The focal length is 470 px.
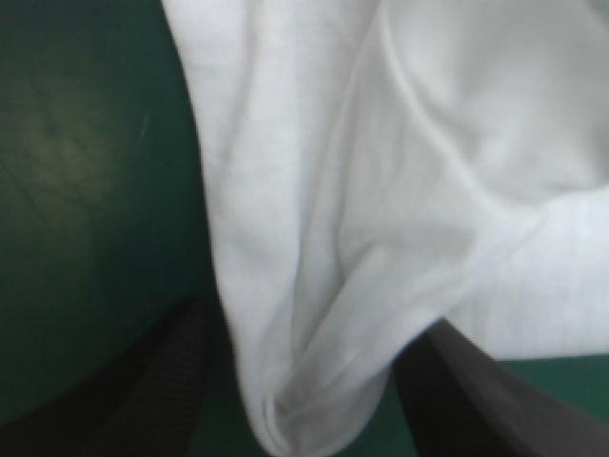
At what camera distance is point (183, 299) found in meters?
0.124

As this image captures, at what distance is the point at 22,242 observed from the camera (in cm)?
11.9

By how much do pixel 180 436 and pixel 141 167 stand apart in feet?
0.200

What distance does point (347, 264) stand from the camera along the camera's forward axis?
116mm

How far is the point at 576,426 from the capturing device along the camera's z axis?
0.065 meters

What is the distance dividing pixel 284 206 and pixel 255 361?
0.039m

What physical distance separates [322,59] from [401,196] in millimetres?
37

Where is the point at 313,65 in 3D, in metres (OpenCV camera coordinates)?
(0.003, -0.033, 0.110)

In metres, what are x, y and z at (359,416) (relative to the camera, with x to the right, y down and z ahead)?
(0.015, 0.055, 0.124)

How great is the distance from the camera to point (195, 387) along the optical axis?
10.6 centimetres

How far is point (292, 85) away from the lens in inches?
4.37

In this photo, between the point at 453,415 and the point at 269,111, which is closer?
the point at 453,415

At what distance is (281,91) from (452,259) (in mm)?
57

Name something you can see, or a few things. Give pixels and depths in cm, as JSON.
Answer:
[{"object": "T-shirt", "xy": [304, 286], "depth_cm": 11.8}]

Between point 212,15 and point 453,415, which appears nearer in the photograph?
point 453,415

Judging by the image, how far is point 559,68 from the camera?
112 mm

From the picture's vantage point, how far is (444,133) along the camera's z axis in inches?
4.47
